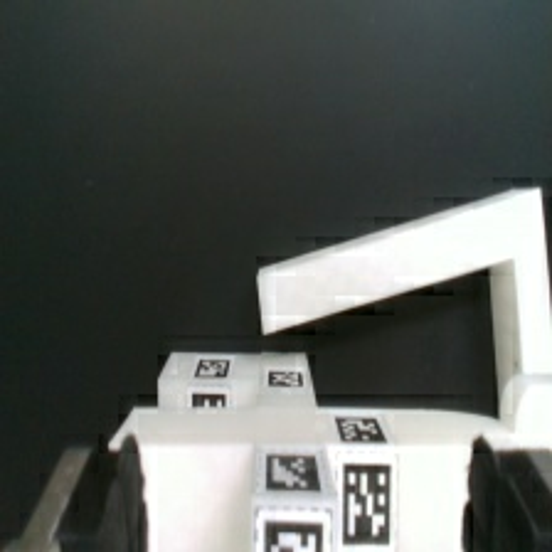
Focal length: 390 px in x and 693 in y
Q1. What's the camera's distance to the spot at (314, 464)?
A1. It's 0.144 m away.

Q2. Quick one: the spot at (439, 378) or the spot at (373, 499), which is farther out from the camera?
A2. It's the spot at (439, 378).

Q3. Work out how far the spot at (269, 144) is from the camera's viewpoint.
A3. I'd say 0.249 m.

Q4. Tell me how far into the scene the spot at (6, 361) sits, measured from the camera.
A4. Approximately 0.256 m.

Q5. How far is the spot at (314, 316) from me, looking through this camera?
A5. The camera is 0.223 m from the spot at (314, 316).

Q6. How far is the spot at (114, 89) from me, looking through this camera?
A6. Somewhere near 0.247 m.

